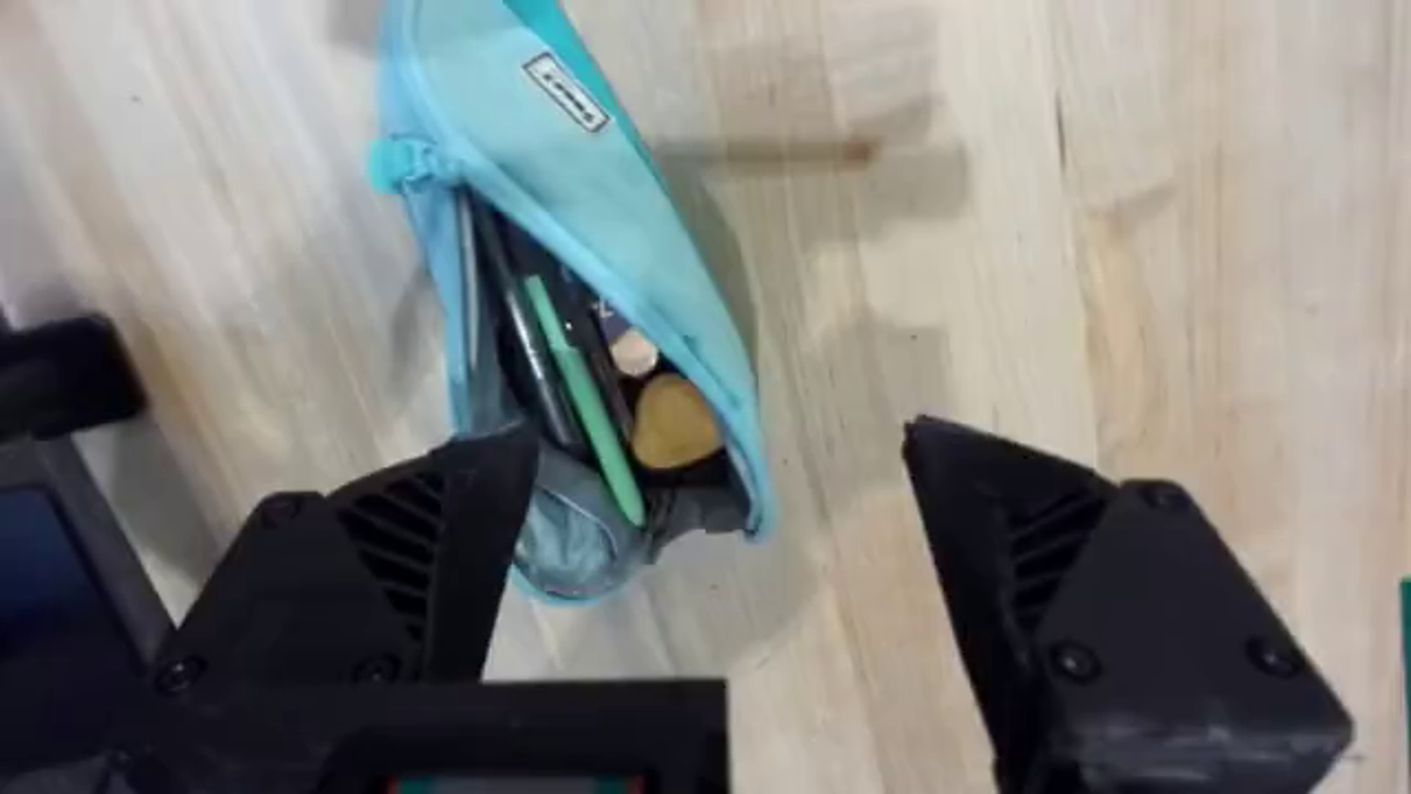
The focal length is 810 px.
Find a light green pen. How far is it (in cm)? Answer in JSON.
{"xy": [583, 398], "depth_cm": 31.5}
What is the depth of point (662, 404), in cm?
33.7
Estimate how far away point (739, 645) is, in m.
0.41
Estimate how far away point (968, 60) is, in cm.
32.4
